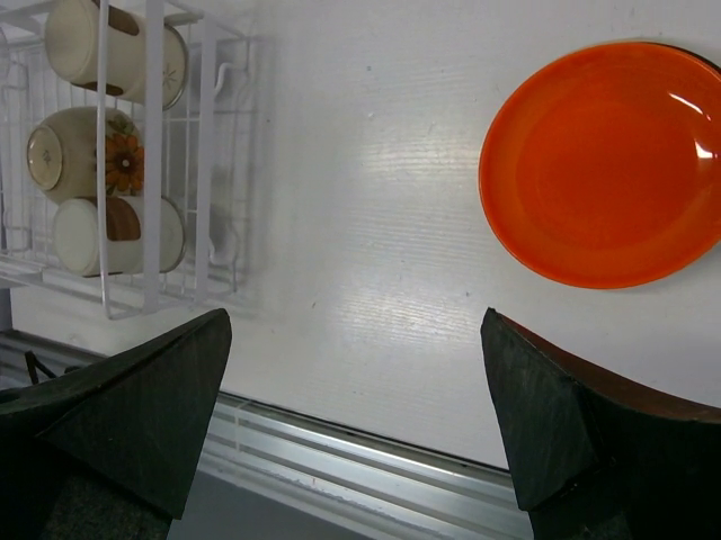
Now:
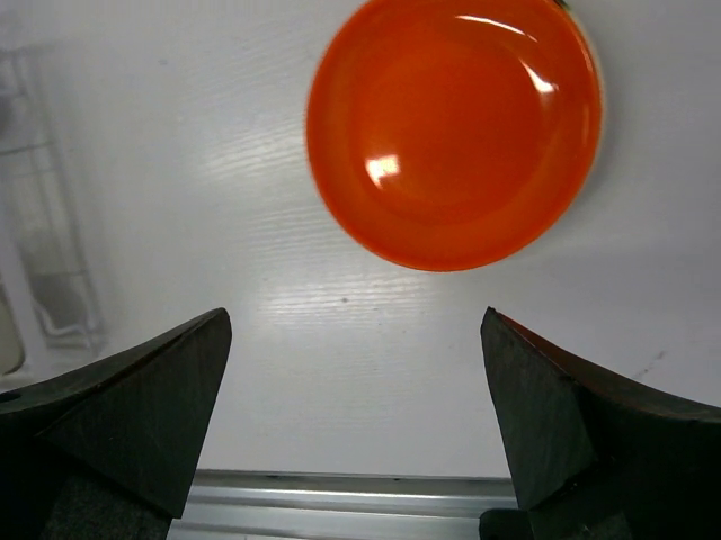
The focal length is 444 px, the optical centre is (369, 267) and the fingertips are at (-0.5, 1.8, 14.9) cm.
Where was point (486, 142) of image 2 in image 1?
[636, 188]
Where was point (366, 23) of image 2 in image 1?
[558, 73]
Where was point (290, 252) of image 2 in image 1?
[431, 243]
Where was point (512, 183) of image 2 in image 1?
[650, 227]
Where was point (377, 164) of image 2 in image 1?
[533, 185]
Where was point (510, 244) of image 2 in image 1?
[637, 277]
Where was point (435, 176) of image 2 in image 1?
[581, 205]
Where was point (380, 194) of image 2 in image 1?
[529, 208]
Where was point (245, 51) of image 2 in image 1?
[441, 73]
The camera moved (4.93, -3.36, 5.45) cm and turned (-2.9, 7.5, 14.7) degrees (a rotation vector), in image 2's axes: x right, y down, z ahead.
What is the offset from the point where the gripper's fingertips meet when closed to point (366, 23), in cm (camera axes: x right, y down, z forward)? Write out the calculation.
Match in image 1: (558, 73)
Lens distortion: small
With the camera's turn undone = (558, 73) rotated by (2.9, -7.5, -14.7) degrees = (441, 20)
Parallax in x = 441 - 366 = 75 px
Pixels from centre = 441 - 369 = 72 px
Depth = (focal length * move right - pixels from centre * move ahead) / parallax = (444 * 4.93 - 72 * 5.45) / 75 = (2188.92 - 392.4) / 75 = 1796.52 / 75 = 24.0 cm
Right of the camera ~ -0.1 cm
Down from the camera ~ -13.4 cm
Offset = (right, down, depth) - fingertips = (-0.1, -13.4, 24.0) - (-0.5, 1.8, 14.9) = (0.4, -15.2, 9.1) cm
Between the fingers? no
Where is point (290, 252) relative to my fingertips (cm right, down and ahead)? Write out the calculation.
Match in image 1: (431, 243)
Lens distortion: small
With the camera's turn undone = (431, 243) rotated by (2.9, -7.5, -14.7) degrees = (362, 213)
Parallax in x = 362 - 290 = 72 px
Pixels from centre = 362 - 369 = -7 px
Depth = (focal length * move right - pixels from centre * move ahead) / parallax = (444 * 4.93 - (-7) * 5.45) / 72 = (2188.92 - (-38.15)) / 72 = 2227.07 / 72 = 30.9 cm
Right of the camera = (x - centre x) * depth / focal length = (290 - 369) * 30.9 / 444 = -5.5 cm
Down from the camera = (y - centre y) * depth / focal length = (252 - 267) * 30.9 / 444 = -1.0 cm
Offset = (right, down, depth) - fingertips = (-5.5, -1.0, 30.9) - (-0.5, 1.8, 14.9) = (-5.0, -2.8, 16.0) cm
Between the fingers? no
